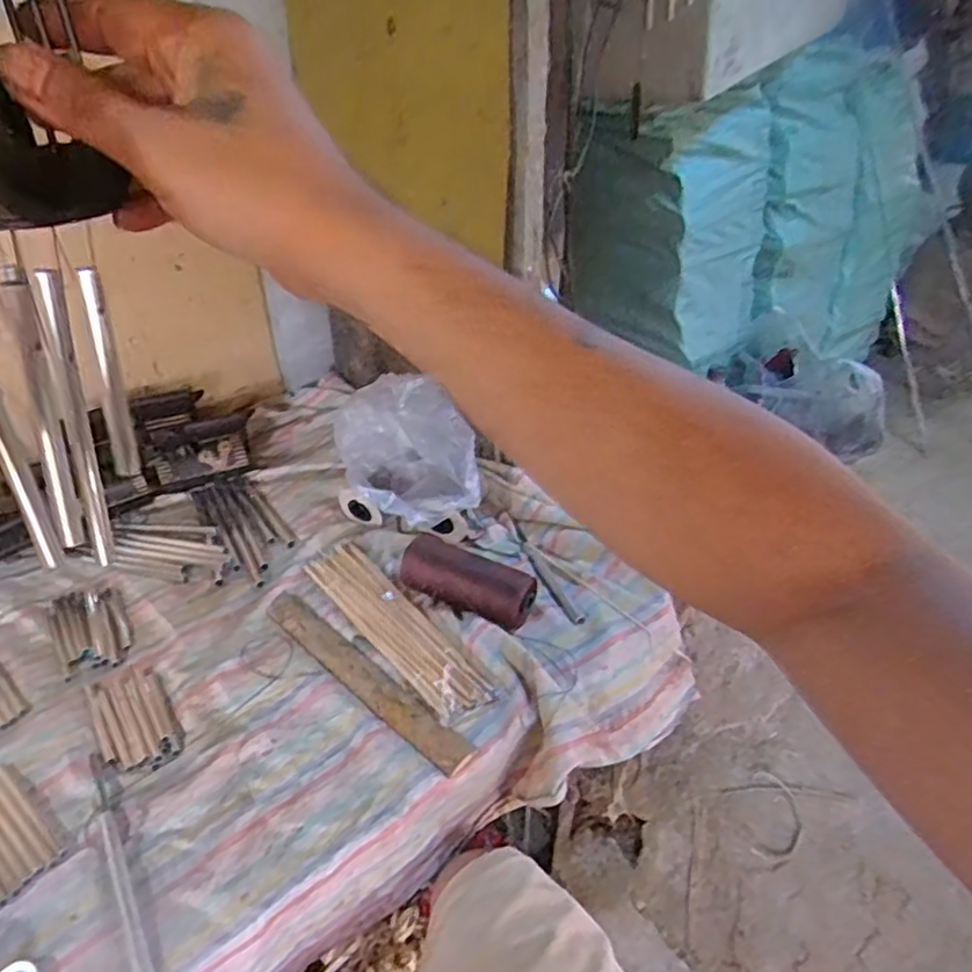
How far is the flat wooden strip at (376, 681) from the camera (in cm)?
72.9
